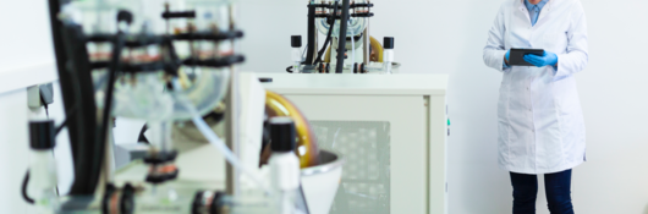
[request] what depth is the clear plastic tubing at column 217, row 138 at
(in m) Tell me briefly.
[reply] Approximately 2.04 m.
[request] what depth is the black rubber hose at column 311, row 36 at
(in m) Tell me briefly.
[reply] Approximately 3.86 m.
[request] what depth is the lab coat pocket at column 564, row 97 at
(in m) Tell me briefly.
[reply] Approximately 4.70 m.
[request] what depth is the lab coat sleeve at column 497, row 44 at
(in m) Tell me briefly.
[reply] Approximately 4.92 m.
[request] what depth is the spot at pixel column 330, row 110 at
(in m) Tell me briefly.
[reply] Approximately 2.77 m.
[request] what depth is the spot at pixel column 248, row 177 at
(in m) Tell me briefly.
[reply] Approximately 2.12 m.
[request] which one closer to camera, the spot at pixel column 520, row 93 or the spot at pixel column 188, row 82? Tell me briefly.
[reply] Should be the spot at pixel column 188, row 82.
